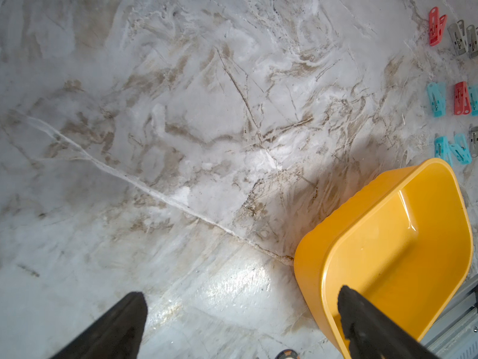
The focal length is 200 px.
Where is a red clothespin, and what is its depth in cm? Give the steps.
Location: (462, 91)
Edges: (461, 82), (462, 114)
Size in pixels = √((462 − 461)² + (114 − 82)²) = 32 px
Actual size ≈ 5.5 cm
Depth = focal length × actual size / size in pixels = 200 × 5.5 / 32 = 34.4 cm
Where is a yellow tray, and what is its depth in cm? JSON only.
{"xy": [392, 244], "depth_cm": 30.9}
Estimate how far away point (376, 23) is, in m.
0.302
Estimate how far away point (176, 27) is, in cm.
20.2
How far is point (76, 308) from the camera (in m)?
0.171
